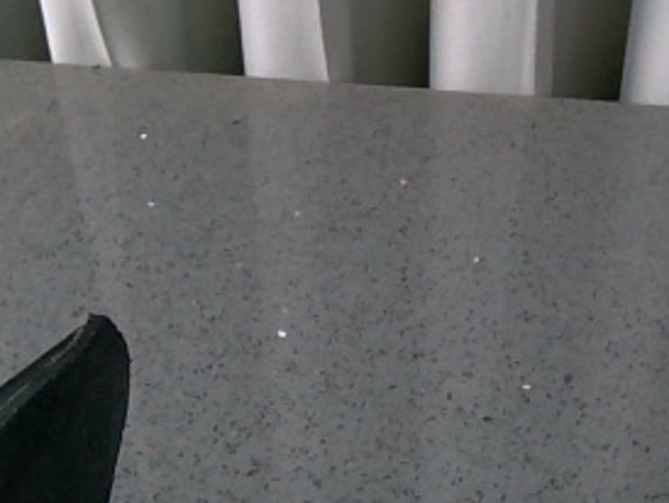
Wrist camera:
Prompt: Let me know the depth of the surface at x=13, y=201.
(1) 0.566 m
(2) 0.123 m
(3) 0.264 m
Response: (1) 0.566 m

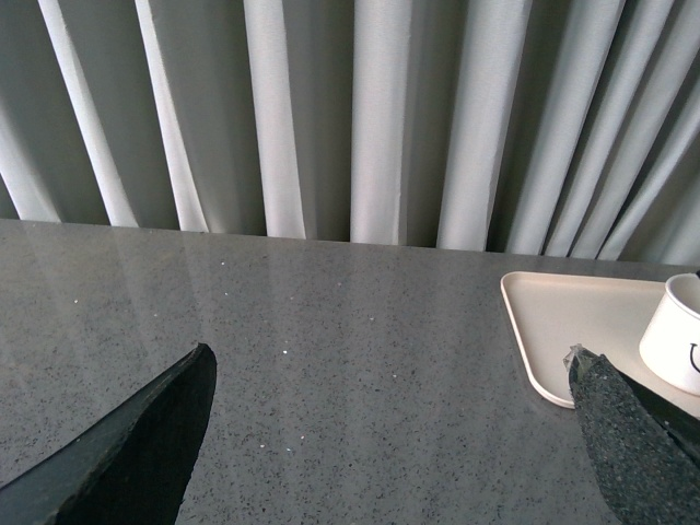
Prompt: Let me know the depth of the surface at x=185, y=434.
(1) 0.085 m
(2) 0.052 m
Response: (1) 0.085 m

